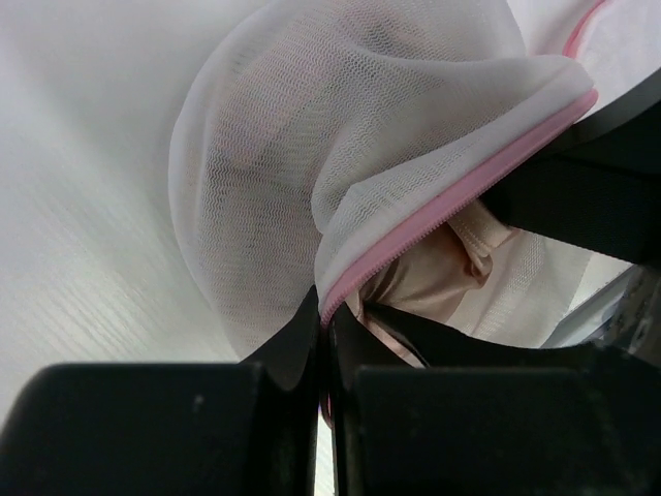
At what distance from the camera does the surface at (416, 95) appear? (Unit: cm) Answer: 12.0 cm
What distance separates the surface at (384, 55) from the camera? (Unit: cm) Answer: 11.7 cm
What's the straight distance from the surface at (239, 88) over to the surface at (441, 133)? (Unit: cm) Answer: 6.3 cm
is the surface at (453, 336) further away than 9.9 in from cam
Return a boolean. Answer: false
